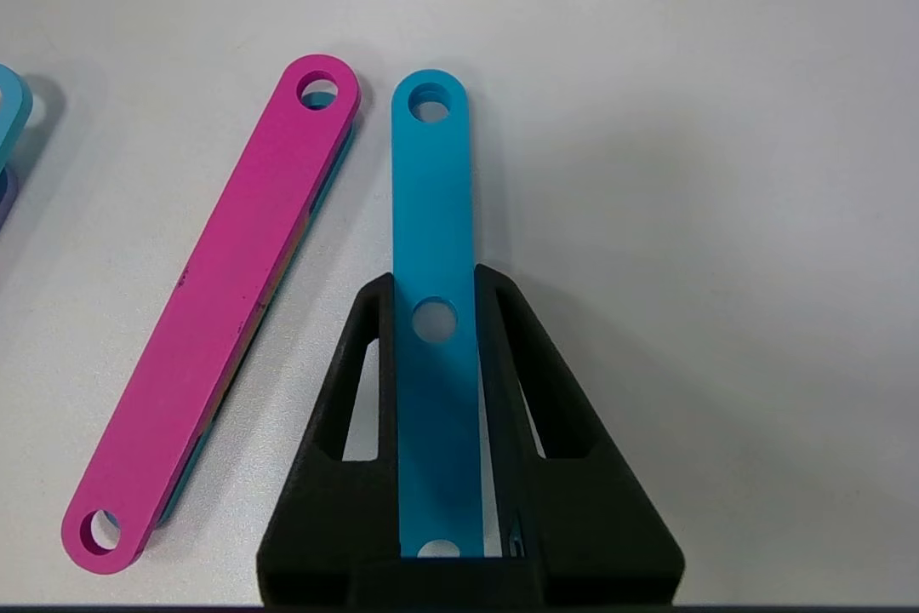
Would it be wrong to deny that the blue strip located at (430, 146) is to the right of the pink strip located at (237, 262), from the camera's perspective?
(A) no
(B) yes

B

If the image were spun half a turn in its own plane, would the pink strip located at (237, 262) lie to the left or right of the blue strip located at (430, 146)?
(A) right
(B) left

A

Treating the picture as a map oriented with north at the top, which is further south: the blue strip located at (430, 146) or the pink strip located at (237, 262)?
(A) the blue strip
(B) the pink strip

B

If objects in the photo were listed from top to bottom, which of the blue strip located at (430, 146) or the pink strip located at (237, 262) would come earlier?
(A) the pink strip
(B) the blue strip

B

